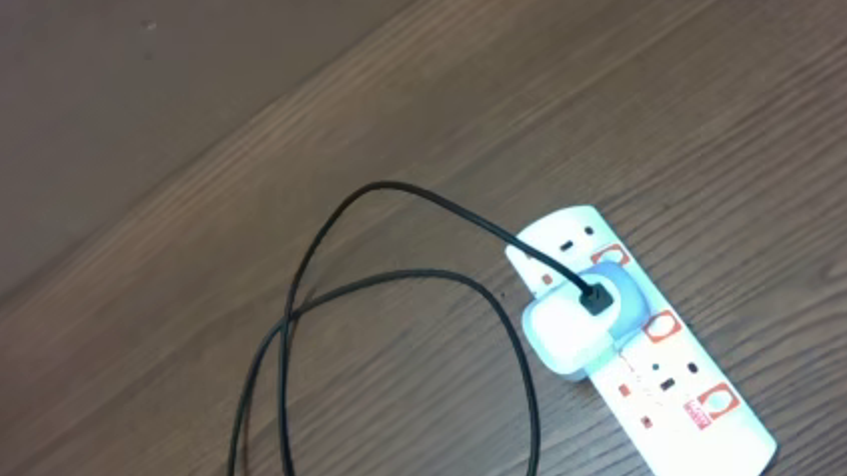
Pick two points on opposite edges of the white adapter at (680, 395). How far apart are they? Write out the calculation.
True size ≈ 6.4 cm
Endpoints: (629, 436), (717, 368)
Apparent size = sqrt((717 - 629)^2 + (436 - 368)^2) = 111 px
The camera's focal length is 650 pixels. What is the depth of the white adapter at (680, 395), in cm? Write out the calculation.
Depth = focal length * true size / apparent size = 650 * 6.4 / 111 = 37.5 cm
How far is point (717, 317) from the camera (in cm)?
39.9
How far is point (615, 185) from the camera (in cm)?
44.3
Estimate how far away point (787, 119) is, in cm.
41.8
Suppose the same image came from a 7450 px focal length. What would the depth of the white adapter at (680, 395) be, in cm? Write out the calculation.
Depth = focal length * true size / apparent size = 7450 * 6.4 / 111 = 429.5 cm
